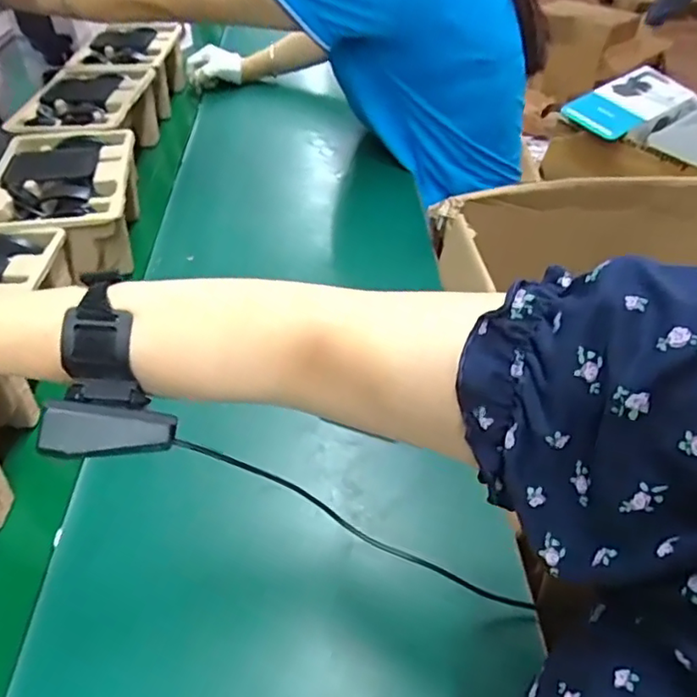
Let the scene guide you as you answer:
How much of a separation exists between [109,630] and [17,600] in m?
0.097

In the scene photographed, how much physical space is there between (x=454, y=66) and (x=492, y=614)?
0.681m

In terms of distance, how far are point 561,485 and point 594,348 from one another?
2.44 inches

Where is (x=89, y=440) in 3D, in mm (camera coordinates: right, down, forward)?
(-141, 50, 317)

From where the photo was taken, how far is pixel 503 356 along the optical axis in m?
0.250

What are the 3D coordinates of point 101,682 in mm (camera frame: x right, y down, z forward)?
(-170, 229, 401)

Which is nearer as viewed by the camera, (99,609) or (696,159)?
(99,609)

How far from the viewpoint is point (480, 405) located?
0.253m

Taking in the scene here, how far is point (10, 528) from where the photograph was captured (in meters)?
0.469

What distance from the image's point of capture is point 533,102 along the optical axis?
8.052 ft

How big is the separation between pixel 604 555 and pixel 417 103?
29.21 inches

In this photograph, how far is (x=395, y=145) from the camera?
874 millimetres

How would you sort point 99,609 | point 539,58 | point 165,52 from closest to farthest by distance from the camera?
point 99,609
point 539,58
point 165,52

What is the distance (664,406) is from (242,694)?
1.194 feet

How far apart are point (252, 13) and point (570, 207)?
479 mm

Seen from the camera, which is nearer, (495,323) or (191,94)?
(495,323)

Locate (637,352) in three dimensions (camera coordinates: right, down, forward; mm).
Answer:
(104, 1, 215)

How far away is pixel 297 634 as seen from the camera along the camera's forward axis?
446 mm

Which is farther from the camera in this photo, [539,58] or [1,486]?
[539,58]

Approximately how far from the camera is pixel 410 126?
0.859m

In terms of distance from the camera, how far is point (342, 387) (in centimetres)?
31.1

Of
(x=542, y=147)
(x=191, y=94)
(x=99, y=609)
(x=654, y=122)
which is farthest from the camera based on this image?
(x=542, y=147)

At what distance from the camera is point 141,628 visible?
42.7 centimetres
